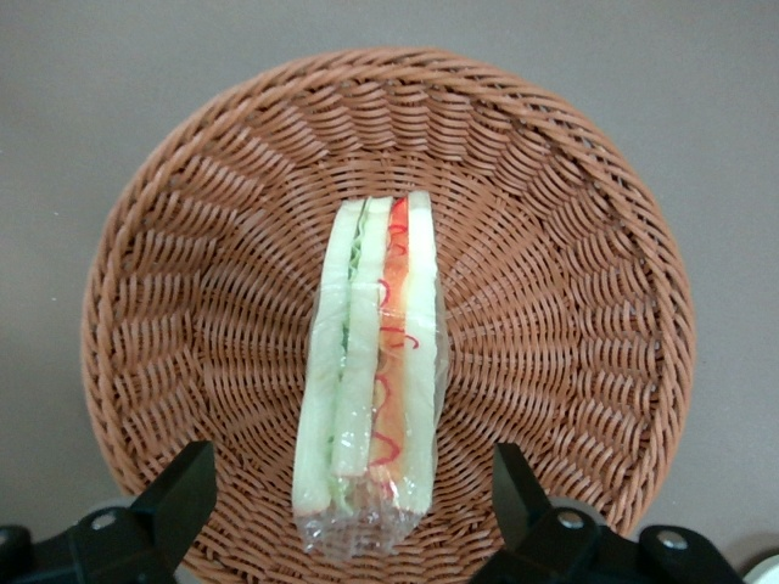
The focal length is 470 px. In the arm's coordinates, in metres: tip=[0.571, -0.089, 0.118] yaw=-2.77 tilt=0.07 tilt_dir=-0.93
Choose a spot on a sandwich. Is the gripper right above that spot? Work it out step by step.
Sandwich: at (371, 377)
Spot straight below the gripper: (357, 449)
Error right in the image ≈ 0.005 m
Error up in the image ≈ 0.021 m
Image right, in the arm's axes = (cos(yaw), sin(yaw)) = (cos(-2.77), sin(-2.77)) = (-0.932, -0.363)
Image up, in the arm's axes = (-sin(yaw), cos(yaw)) = (0.363, -0.932)
Move = error right × image right + error up × image up = 0.005 × (-0.932, -0.363) + 0.021 × (0.363, -0.932) = (0.003, -0.021) m
Goal = tip + move = (0.571, -0.089) + (0.003, -0.021) = (0.574, -0.110) m
Distance to move = √(0.003² + (-0.021)²) = 0.021 m
Lined up (within 0.02 m)? 0.021 ≥ 0.02, so no
